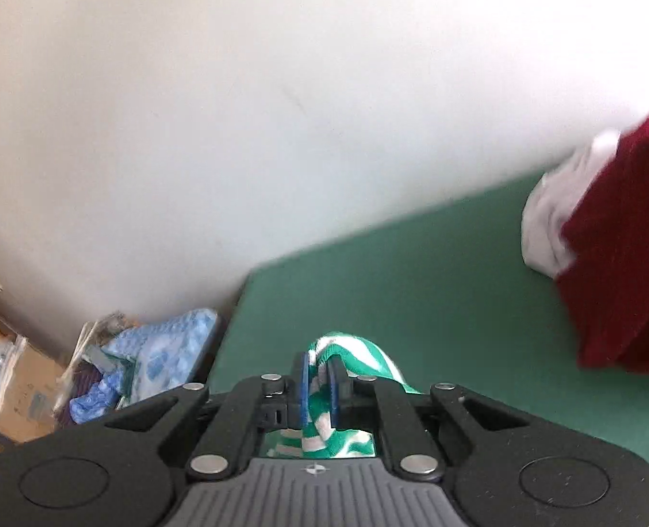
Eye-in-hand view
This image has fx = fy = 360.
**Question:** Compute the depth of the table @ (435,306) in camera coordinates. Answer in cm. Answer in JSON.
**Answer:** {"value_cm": 33.8}

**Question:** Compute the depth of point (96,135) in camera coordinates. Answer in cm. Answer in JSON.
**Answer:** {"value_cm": 44.0}

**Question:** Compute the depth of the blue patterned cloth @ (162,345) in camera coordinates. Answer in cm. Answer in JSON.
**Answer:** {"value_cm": 67.8}

